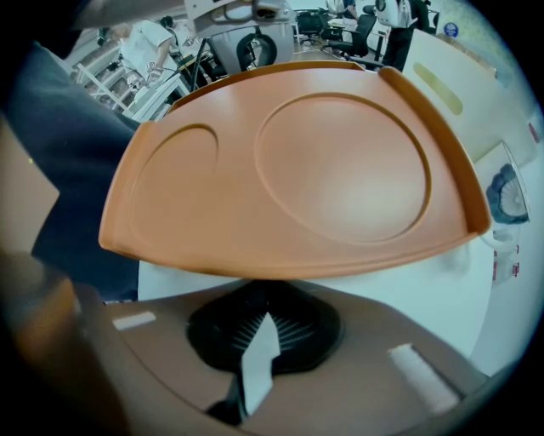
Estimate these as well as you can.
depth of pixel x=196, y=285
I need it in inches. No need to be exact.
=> 5 in.
